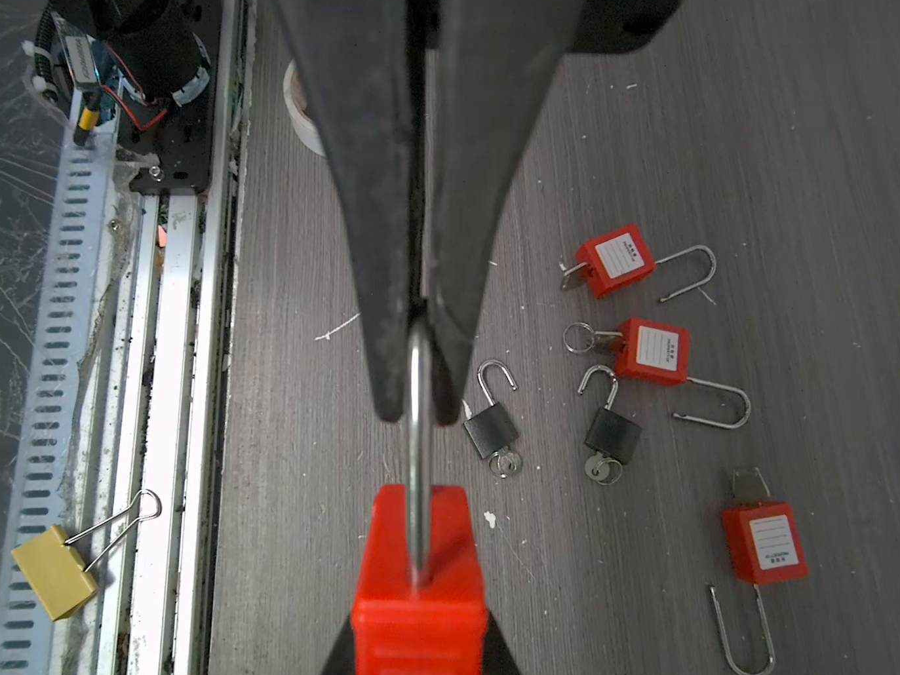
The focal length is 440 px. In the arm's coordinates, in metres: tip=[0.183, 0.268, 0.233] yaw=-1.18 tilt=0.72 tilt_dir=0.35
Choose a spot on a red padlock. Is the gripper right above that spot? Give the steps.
Red padlock: at (416, 594)
Going straight down, the gripper lands at: (413, 629)
Error right in the image: about 0.000 m
Error up in the image: about 0.012 m
Image right, in the arm's axes = (cos(yaw), sin(yaw)) = (cos(-1.18), sin(-1.18)) = (0.381, -0.925)
Image up, in the arm's axes = (-sin(yaw), cos(yaw)) = (0.925, 0.381)
Move = error right * image right + error up * image up = 0.000 * (0.381, -0.925) + 0.012 * (0.925, 0.381) = (0.011, 0.005) m
New position = tip + move = (0.183, 0.268) + (0.011, 0.005) = (0.194, 0.273) m
Distance to move = sqrt(0.011^2 + 0.005^2) = 0.012 m
Lined up (within 0.02 m)? 0.012 < 0.02, so yes
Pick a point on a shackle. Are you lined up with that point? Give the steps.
Shackle: at (416, 417)
Going straight down, the gripper lands at: (413, 629)
Error right in the image: about -0.001 m
Error up in the image: about 0.037 m
Image right, in the arm's axes = (cos(yaw), sin(yaw)) = (cos(-1.18), sin(-1.18)) = (0.381, -0.925)
Image up, in the arm's axes = (-sin(yaw), cos(yaw)) = (0.925, 0.381)
Move = error right * image right + error up * image up = -0.001 * (0.381, -0.925) + 0.037 * (0.925, 0.381) = (0.034, 0.015) m
New position = tip + move = (0.183, 0.268) + (0.034, 0.015) = (0.217, 0.283) m
Distance to move = sqrt(0.034^2 + 0.015^2) = 0.037 m
Lined up (within 0.02 m)? 0.037 >= 0.02, so no
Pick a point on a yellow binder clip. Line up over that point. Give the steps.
Yellow binder clip: at (52, 572)
Going straight down, the gripper lands at: (413, 629)
Error right in the image: about -0.221 m
Error up in the image: about -0.016 m, ignoring height (the point only appears above the landing spot because of the viewpoint)
Image right, in the arm's axes = (cos(yaw), sin(yaw)) = (cos(-1.18), sin(-1.18)) = (0.381, -0.925)
Image up, in the arm's axes = (-sin(yaw), cos(yaw)) = (0.925, 0.381)
Move = error right * image right + error up * image up = -0.221 * (0.381, -0.925) + (-0.016) * (0.925, 0.381) = (-0.099, 0.198) m
New position = tip + move = (0.183, 0.268) + (-0.099, 0.198) = (0.084, 0.466) m
Distance to move = sqrt((-0.099)^2 + 0.198^2) = 0.221 m
Lined up already (within 0.02 m)? 0.221 >= 0.02, so no
